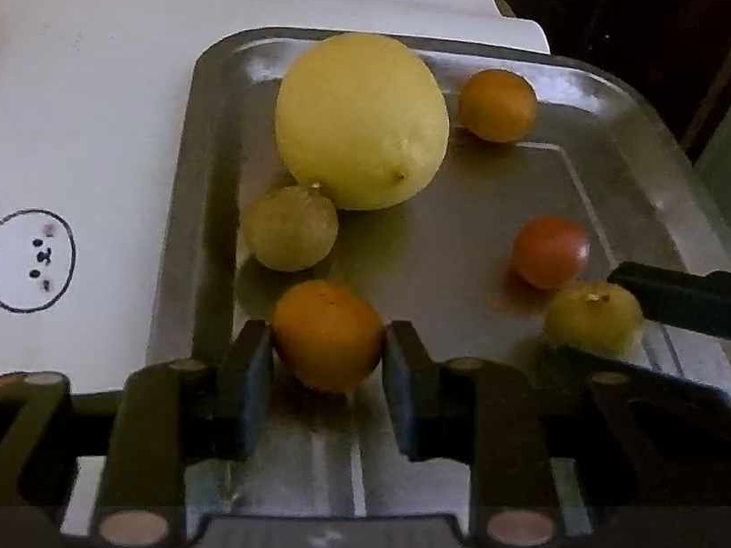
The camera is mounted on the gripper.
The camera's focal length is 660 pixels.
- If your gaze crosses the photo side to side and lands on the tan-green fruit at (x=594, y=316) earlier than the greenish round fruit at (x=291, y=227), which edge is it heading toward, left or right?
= left
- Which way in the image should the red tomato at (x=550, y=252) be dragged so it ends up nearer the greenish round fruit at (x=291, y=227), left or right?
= left
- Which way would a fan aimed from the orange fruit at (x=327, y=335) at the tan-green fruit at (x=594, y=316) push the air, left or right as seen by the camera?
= right
